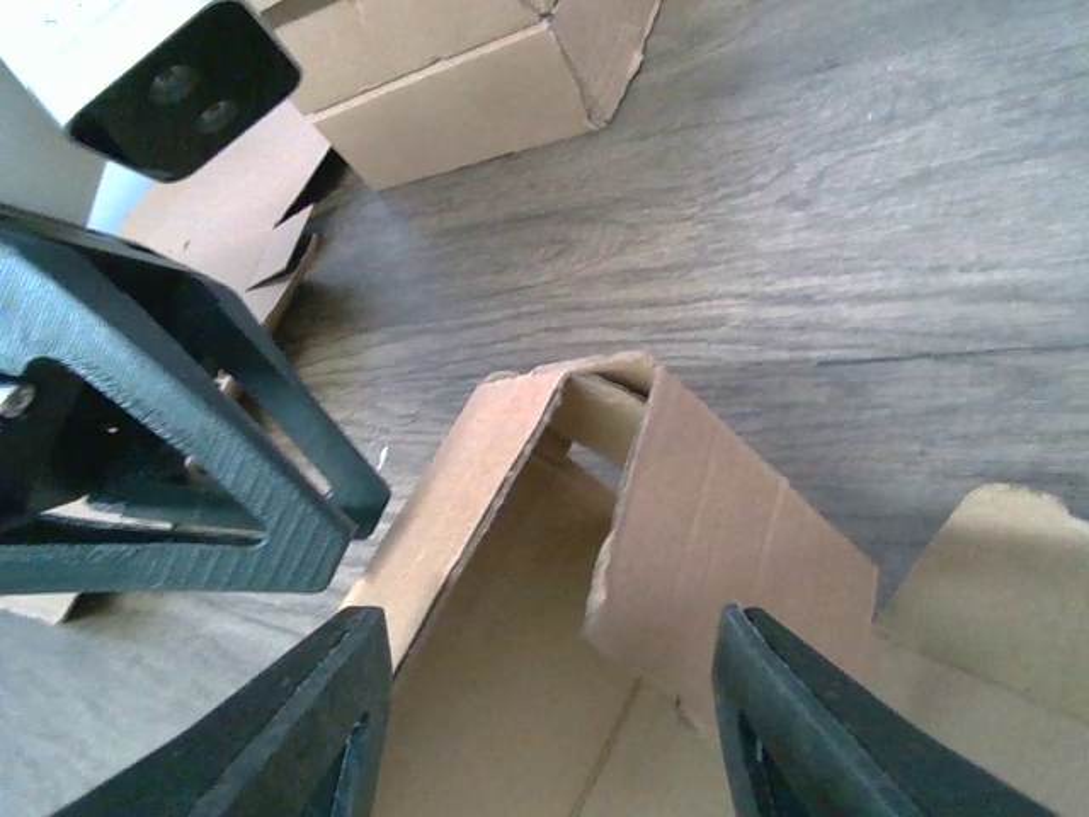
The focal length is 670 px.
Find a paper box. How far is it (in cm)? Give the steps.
Location: (553, 599)
Edge pixels: (352, 589), (875, 582)
Span in pixels = sqrt((875 - 352)^2 + (589 - 582)^2) = 523 px
True span ≈ 12.1 cm
Distance = focal length * true span / span in pixels = 670 * 12.1 / 523 = 15.5 cm
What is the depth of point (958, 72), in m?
0.249
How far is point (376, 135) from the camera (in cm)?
40.7
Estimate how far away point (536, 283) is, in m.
0.314
